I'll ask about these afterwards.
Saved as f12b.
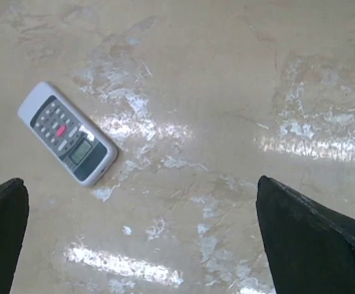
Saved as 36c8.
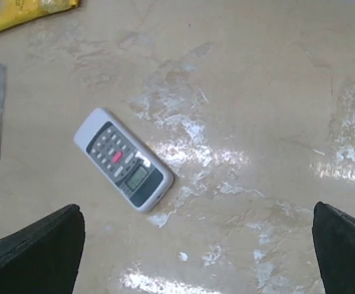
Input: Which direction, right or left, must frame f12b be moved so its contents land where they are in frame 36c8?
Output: Right
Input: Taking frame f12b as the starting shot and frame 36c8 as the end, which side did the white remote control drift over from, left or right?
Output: Left
